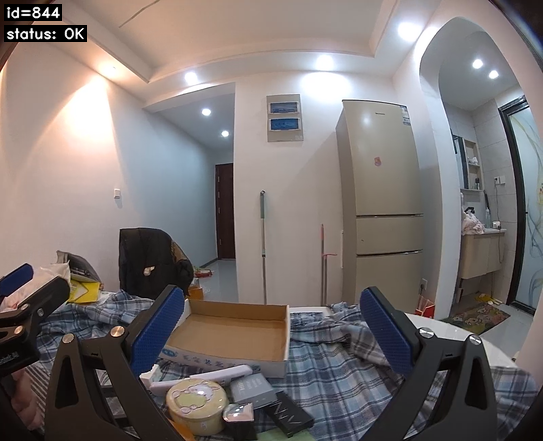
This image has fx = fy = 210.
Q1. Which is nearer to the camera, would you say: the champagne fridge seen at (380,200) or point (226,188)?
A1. Looking at the champagne fridge seen at (380,200) and point (226,188), what sits nearer the lens is the champagne fridge seen at (380,200).

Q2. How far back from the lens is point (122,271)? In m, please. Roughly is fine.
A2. The distance between the lens and point (122,271) is 1.3m.

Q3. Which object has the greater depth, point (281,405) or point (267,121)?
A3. Of point (281,405) and point (267,121), the camera is farther from point (267,121).

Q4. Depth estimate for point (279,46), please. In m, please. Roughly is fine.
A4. The camera is separated from point (279,46) by 1.4m.

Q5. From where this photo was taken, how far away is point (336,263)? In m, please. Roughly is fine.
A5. In camera coordinates, point (336,263) has a depth of 1.7m.

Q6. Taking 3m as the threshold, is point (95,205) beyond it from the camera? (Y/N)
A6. N.

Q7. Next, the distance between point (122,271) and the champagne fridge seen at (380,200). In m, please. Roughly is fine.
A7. The actual distance between point (122,271) and the champagne fridge seen at (380,200) is close to 2.0m.

